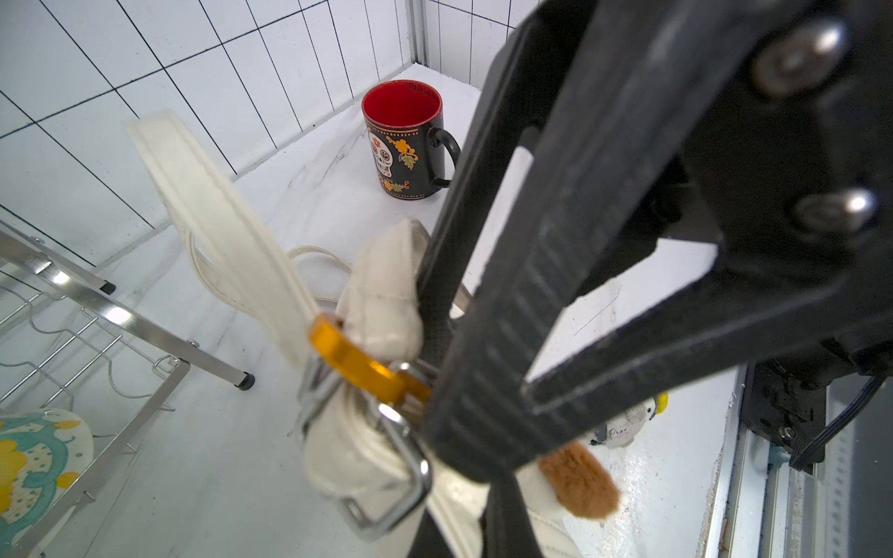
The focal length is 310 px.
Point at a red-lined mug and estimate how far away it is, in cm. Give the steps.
Location: (410, 138)
Opposite edges: (371, 148), (444, 130)
Apparent size = sqrt((444 - 371)**2 + (148 - 130)**2) = 75 px
Real size ~ 9.6 cm
Distance = focal length * real size / apparent size = 310 * 9.6 / 75 = 39.7 cm
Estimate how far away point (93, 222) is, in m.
0.382
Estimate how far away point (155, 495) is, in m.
0.267
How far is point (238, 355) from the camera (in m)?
0.330
